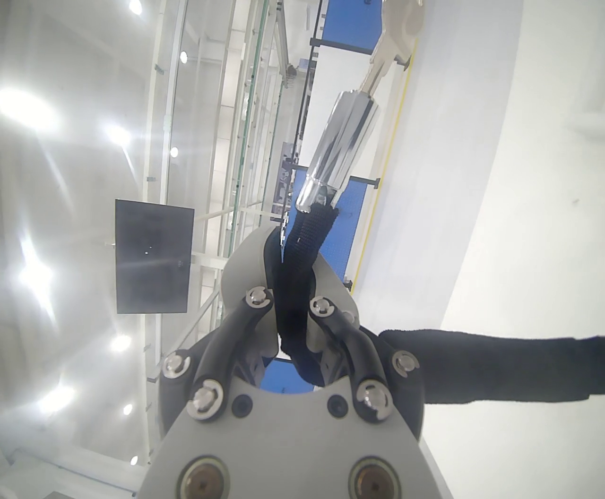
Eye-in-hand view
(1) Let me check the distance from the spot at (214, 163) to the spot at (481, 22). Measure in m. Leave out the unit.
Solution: 5.39
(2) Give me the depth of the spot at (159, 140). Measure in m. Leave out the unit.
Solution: 3.95
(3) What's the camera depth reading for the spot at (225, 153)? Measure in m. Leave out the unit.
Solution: 5.77
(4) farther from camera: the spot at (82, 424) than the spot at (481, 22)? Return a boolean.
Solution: true
